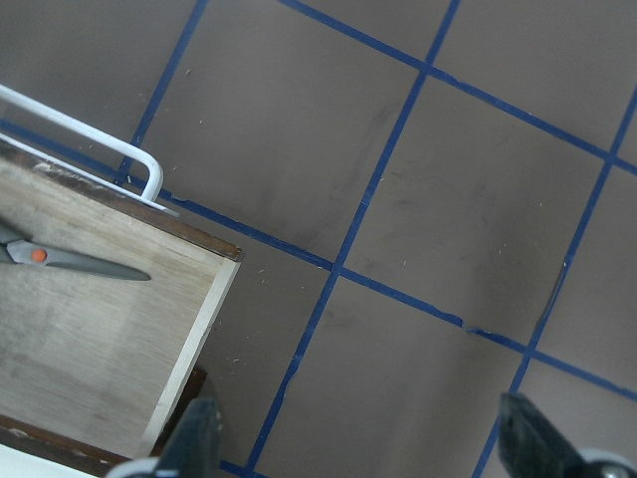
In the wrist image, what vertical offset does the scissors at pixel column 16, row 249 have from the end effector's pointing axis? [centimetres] Looks like 3 centimeters up.
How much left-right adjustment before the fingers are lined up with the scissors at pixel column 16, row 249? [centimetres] Looks like 24 centimeters left.
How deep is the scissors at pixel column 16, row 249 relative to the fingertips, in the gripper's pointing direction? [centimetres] The scissors at pixel column 16, row 249: 19 centimeters.
